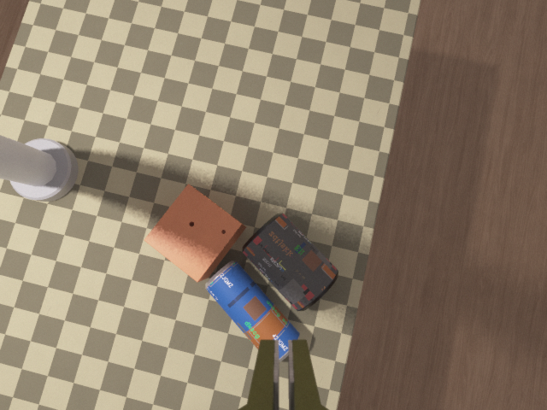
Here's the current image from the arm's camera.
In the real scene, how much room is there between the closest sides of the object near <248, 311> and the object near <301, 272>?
1.6 centimetres

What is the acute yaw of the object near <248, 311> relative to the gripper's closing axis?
48 degrees

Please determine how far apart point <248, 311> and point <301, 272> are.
8.3 centimetres

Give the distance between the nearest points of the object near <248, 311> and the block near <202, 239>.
0.6 centimetres

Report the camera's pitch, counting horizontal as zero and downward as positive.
83 degrees

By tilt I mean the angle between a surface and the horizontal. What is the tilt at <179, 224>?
0 degrees

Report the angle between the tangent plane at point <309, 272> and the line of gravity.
78 degrees

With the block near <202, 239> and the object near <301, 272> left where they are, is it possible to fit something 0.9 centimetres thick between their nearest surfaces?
Yes

